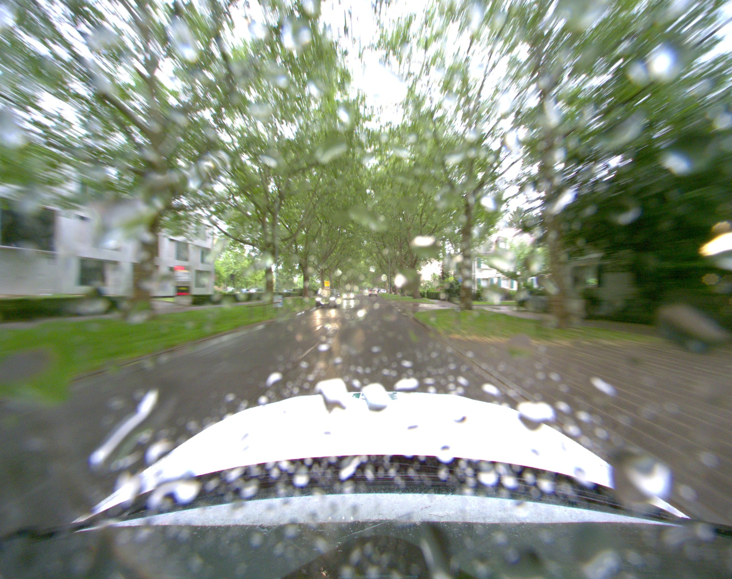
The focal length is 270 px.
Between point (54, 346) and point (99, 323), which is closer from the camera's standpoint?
point (54, 346)

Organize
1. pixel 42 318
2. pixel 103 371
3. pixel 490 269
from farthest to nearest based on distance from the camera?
pixel 490 269 → pixel 42 318 → pixel 103 371

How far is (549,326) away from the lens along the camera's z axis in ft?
30.0

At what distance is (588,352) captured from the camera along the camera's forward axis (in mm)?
6134

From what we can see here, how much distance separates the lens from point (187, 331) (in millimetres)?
9291

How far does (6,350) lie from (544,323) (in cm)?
1456

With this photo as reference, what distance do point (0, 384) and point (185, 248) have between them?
38084mm

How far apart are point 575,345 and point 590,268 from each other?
596 inches

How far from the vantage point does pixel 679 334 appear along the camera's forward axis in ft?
27.7

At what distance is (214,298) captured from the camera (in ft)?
82.8

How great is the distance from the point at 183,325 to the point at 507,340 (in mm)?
11171

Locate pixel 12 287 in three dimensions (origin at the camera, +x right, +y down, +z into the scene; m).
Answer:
(-24.46, -0.04, 18.69)

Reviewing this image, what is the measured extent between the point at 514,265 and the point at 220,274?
49.7 metres

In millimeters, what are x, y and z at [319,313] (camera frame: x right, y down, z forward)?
(-3295, 1615, 17410)

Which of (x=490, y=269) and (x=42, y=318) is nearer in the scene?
(x=42, y=318)

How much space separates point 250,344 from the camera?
7.67 metres

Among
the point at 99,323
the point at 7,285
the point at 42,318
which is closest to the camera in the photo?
the point at 99,323

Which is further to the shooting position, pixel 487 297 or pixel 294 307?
pixel 487 297

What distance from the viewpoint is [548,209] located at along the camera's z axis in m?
9.33

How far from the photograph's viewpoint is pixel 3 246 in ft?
59.7

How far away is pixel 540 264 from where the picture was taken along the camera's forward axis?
27474 millimetres

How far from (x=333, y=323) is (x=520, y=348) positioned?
751 centimetres

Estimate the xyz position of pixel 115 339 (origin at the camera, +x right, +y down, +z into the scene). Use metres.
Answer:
(-7.10, 1.40, 7.59)
